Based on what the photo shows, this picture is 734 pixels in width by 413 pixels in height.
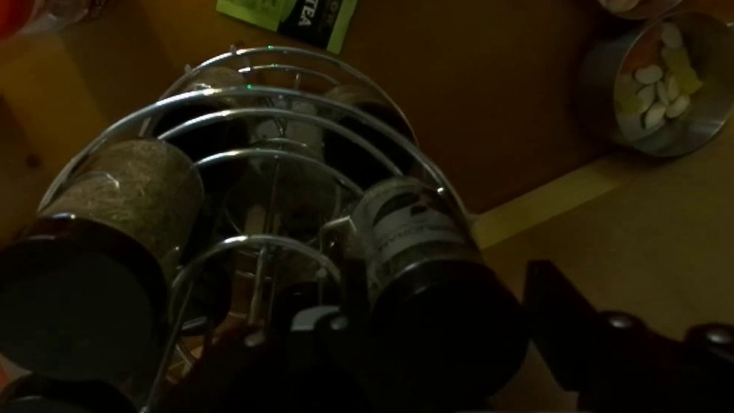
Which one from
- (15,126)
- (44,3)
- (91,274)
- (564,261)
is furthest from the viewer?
(15,126)

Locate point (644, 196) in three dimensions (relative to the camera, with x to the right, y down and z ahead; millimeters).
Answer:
(167, -6, 337)

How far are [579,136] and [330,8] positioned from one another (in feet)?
0.633

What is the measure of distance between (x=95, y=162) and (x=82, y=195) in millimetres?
26

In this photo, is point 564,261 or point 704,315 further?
point 564,261

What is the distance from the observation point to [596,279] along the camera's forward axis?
0.966 ft

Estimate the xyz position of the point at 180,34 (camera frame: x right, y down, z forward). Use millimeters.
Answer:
(-115, -106, 340)

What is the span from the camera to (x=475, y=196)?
0.405 metres

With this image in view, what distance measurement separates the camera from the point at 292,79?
0.352m

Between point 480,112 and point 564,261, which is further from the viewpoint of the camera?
point 480,112

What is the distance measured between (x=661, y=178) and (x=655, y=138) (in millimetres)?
41

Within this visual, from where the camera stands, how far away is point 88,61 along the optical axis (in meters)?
0.341

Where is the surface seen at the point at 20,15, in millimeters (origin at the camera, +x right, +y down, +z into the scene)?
(-137, -75, 216)

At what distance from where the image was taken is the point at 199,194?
0.198 metres

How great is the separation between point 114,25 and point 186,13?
0.044 m

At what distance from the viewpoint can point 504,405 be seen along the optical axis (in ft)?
0.871

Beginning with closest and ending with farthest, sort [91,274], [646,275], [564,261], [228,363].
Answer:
[228,363] → [91,274] → [646,275] → [564,261]

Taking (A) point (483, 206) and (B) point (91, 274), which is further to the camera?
(A) point (483, 206)

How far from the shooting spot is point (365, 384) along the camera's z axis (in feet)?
0.309

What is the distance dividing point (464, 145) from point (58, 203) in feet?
0.929

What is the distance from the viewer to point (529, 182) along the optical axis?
405mm

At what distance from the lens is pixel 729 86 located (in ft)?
1.129

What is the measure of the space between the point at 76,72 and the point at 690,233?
36.7 centimetres
